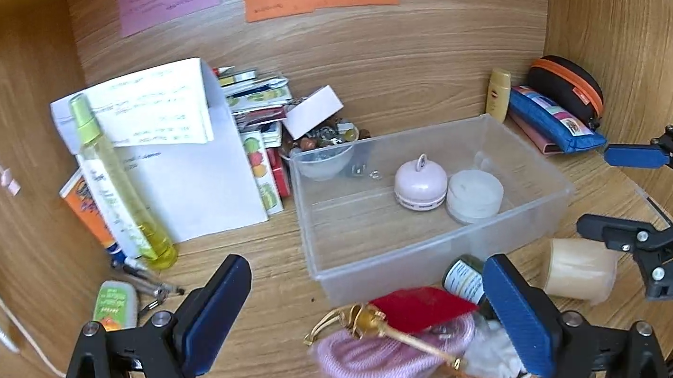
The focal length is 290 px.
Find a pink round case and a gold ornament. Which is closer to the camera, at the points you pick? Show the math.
Pink round case: at (420, 186), depth: about 31.6 cm
Gold ornament: at (367, 319), depth: about 17.3 cm
Comparison: 17.3 < 31.6
Answer: gold ornament
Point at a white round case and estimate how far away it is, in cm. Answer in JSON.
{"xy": [474, 195], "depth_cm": 30.4}
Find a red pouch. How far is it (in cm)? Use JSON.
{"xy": [422, 309], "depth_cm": 18.3}
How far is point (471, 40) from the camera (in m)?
0.425
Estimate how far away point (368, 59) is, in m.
0.398
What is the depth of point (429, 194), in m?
0.316
